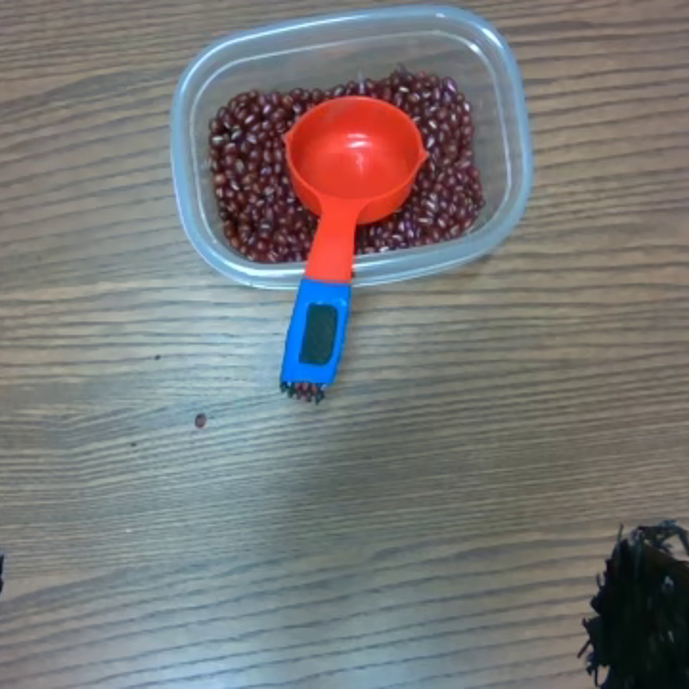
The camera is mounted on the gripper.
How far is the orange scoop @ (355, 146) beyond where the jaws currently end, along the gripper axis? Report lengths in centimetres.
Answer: Along the tool axis, the orange scoop @ (355, 146) sits beyond the tool tip by 25.5 centimetres.
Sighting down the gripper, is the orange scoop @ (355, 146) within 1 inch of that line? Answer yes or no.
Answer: no
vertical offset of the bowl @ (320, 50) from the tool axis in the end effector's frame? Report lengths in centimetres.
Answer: The TCP, moving up or down in the gripper's frame to center on the bowl @ (320, 50), needs to go 7.5 centimetres up.
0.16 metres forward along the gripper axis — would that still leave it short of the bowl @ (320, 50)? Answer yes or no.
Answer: yes
